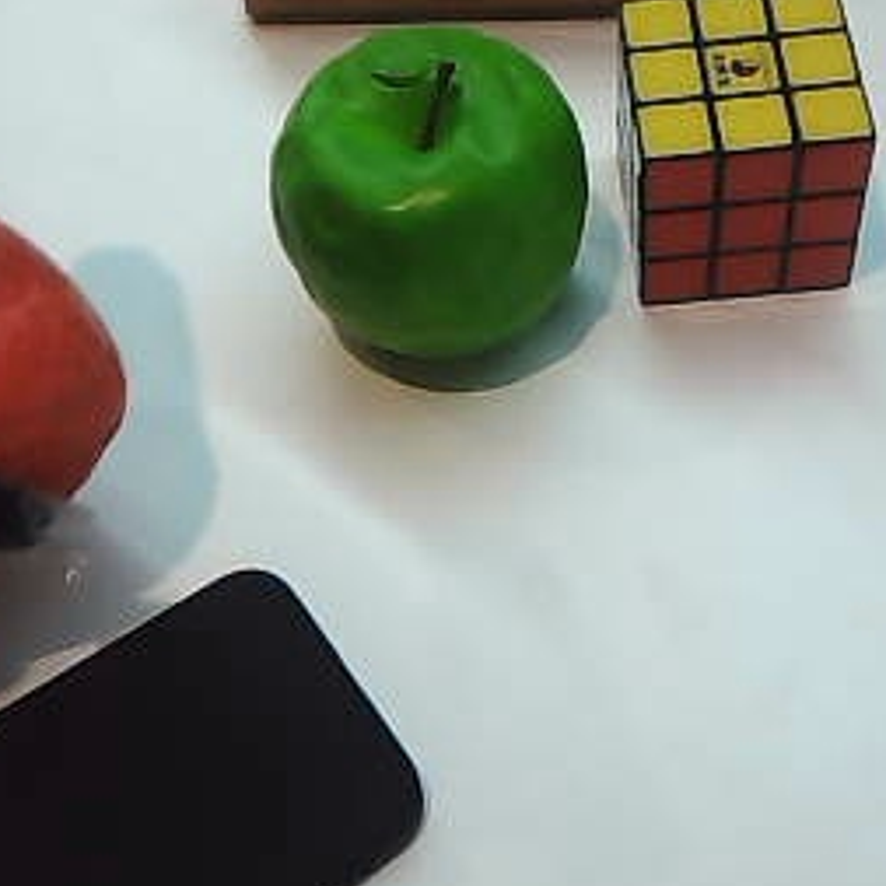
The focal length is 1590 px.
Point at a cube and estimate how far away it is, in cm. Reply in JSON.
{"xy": [747, 120], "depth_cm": 39.0}
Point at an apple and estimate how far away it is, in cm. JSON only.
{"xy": [428, 180], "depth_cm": 37.3}
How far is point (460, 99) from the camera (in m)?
0.383
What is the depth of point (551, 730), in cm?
36.7
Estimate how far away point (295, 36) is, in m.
0.501
